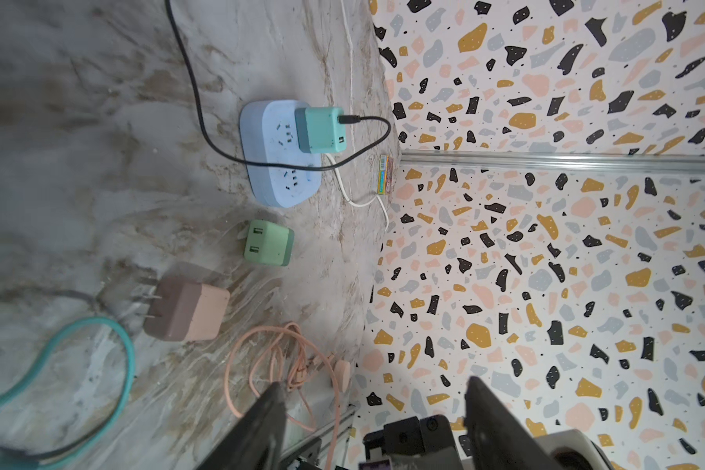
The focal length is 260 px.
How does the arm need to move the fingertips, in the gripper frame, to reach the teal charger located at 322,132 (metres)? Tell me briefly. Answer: Travel 0.05 meters left, 0.06 meters up and 0.22 meters forward.
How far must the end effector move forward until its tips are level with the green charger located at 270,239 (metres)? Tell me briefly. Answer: Still 0.18 meters.
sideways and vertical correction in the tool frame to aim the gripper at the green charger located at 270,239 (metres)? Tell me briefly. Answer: It's 0.10 meters left and 0.03 meters down.
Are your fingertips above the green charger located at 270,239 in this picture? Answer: No.
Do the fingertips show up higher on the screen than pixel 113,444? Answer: Yes.
